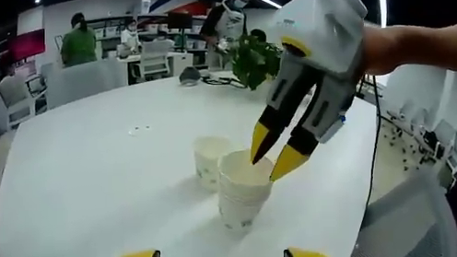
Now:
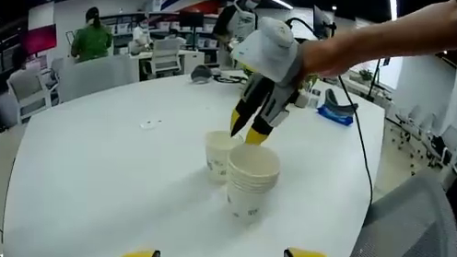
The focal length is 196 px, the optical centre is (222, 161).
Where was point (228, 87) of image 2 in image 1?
[218, 89]
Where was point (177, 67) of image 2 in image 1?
[165, 70]
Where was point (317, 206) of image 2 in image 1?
[312, 211]
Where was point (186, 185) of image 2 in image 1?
[177, 194]
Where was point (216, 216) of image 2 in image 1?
[208, 225]
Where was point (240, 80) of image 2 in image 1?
[230, 81]
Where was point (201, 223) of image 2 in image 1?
[193, 234]
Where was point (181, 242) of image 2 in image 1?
[174, 255]
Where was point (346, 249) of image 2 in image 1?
[345, 252]
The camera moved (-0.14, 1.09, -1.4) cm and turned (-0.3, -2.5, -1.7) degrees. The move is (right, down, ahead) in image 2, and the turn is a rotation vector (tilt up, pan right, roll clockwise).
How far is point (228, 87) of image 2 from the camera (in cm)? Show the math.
Same point in image 1: (218, 89)
Lens distortion: small
Corrected for the turn = (218, 89) rotated by (0.3, 2.5, 1.7) degrees = (229, 88)
Disparity in x = 229 - 228 = 1 px, too small to triangulate
Depth: about 97.6 cm
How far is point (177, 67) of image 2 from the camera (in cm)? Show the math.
Same point in image 1: (165, 70)
Lens distortion: too large to triangulate
Depth: about 293.0 cm
